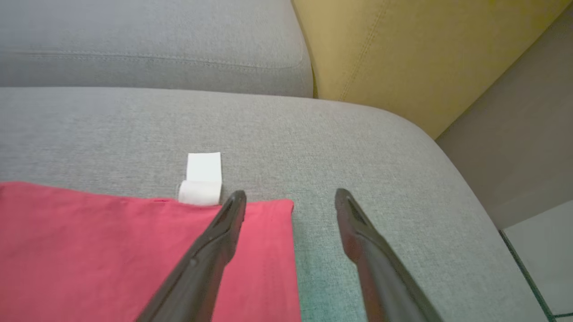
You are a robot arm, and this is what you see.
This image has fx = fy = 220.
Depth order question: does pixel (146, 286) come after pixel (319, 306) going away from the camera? No.
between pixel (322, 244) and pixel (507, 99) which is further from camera pixel (507, 99)
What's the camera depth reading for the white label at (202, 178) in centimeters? 16.8
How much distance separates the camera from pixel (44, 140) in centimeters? 16.3
